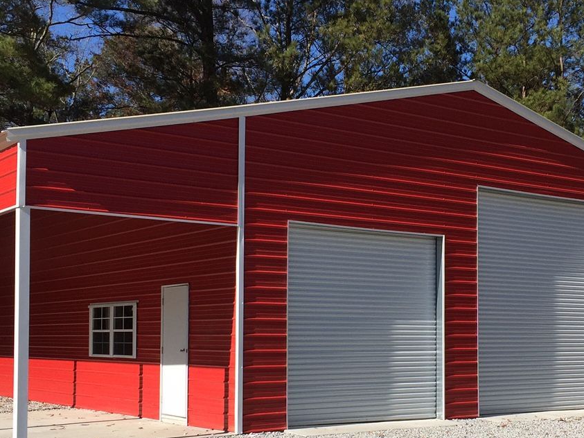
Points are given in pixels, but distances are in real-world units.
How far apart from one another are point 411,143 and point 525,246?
8.04ft

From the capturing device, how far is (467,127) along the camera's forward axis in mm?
11625

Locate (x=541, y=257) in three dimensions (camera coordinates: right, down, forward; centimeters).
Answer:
(367, 56, 1214)

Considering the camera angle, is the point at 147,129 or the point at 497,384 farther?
the point at 497,384

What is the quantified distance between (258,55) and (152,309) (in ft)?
39.8

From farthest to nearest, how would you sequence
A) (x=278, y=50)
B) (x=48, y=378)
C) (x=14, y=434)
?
(x=278, y=50) → (x=48, y=378) → (x=14, y=434)

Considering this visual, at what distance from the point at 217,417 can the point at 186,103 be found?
13.3 m

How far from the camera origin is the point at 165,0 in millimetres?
23439

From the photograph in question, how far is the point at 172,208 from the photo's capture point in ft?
30.6

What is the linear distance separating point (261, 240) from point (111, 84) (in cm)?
1665

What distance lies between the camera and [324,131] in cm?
1050

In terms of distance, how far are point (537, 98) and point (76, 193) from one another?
682 inches

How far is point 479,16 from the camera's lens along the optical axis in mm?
25080

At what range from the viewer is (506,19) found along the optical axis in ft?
80.2

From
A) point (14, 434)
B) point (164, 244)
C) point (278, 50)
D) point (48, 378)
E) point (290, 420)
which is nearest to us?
point (14, 434)

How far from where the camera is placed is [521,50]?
80.3 ft

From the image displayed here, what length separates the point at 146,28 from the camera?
24.0m

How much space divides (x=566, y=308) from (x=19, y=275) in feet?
25.6

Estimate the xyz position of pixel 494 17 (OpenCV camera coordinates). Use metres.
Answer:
(5.84, -5.78, 24.45)

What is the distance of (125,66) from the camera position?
23556 millimetres

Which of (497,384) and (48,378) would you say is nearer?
(497,384)

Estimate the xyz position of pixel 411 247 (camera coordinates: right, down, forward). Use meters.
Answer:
(1.59, 0.38, 11.06)

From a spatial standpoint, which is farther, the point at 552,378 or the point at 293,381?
the point at 552,378
